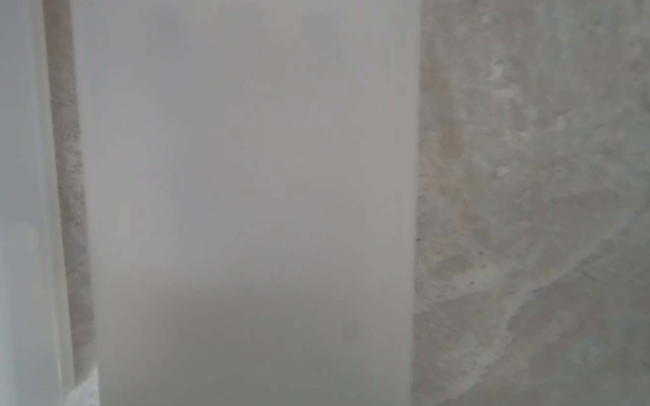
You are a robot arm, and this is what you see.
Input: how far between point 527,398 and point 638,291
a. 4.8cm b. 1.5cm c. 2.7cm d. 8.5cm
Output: a.
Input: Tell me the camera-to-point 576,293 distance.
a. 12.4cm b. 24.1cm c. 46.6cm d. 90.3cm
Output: a.
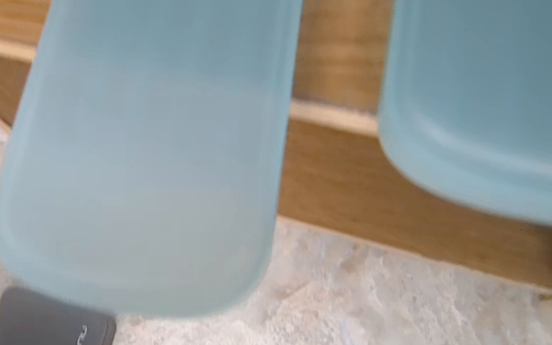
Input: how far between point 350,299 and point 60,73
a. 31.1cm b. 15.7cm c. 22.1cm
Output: c.
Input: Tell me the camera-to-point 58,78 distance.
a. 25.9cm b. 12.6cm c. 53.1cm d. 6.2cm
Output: b.
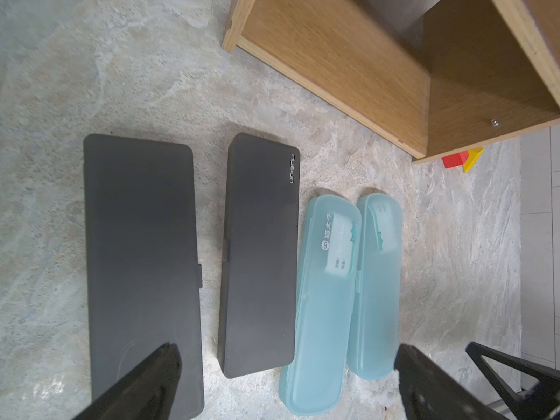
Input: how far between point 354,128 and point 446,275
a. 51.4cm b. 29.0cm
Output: b.
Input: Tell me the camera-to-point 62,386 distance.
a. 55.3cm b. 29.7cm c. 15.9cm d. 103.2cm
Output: c.
